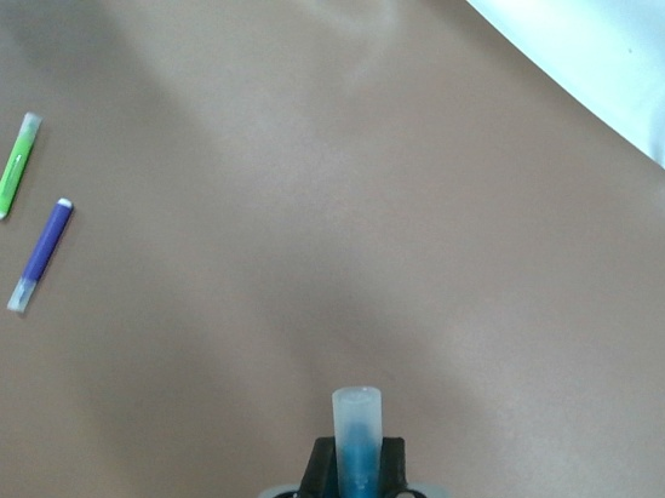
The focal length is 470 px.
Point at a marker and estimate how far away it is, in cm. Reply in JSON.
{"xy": [63, 209], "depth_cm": 52.3}
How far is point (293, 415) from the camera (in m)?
0.437
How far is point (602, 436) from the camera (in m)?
0.390
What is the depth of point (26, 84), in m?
0.586
